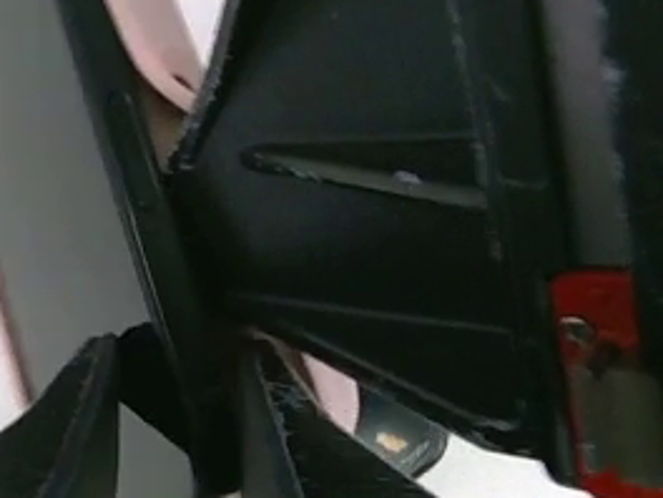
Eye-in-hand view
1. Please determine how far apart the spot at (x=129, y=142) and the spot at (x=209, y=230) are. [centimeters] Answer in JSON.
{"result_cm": 1.7}
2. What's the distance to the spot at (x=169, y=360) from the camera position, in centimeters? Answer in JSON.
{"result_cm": 14.2}
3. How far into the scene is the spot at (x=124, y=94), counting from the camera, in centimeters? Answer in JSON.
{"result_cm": 14.1}
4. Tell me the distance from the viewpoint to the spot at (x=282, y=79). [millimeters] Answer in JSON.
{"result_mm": 119}
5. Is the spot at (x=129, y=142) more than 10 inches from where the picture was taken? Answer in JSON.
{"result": false}
